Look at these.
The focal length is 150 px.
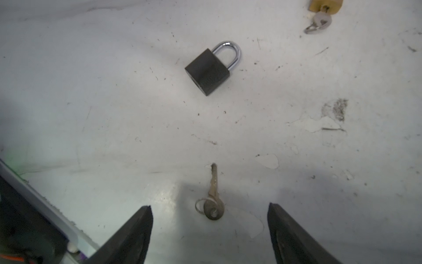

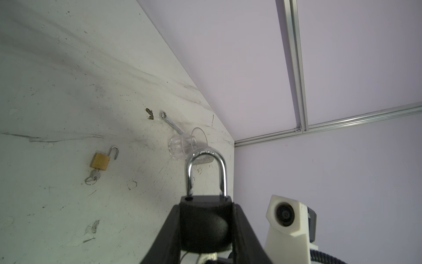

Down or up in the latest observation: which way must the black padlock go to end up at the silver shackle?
up
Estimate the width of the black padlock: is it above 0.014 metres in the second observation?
yes
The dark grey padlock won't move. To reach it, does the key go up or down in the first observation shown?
up
